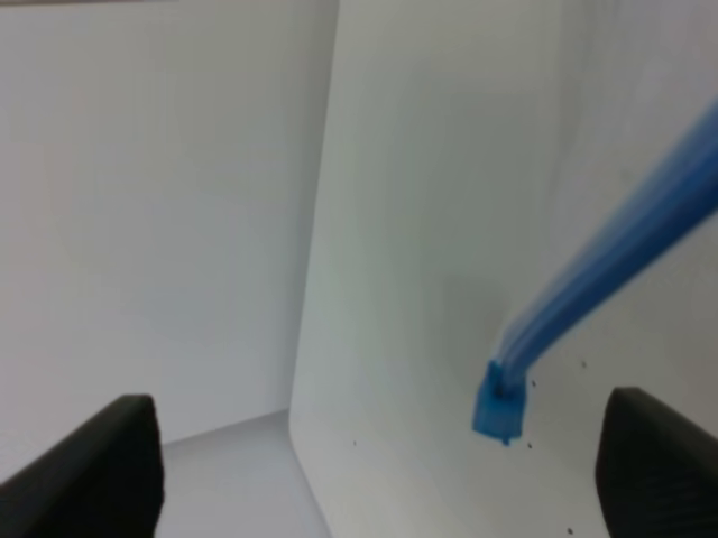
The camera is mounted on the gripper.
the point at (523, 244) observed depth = 9 inches
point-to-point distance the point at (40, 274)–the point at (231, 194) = 5 inches
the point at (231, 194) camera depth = 19 inches
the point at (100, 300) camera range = 19 inches
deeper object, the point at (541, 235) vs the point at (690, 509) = the point at (541, 235)
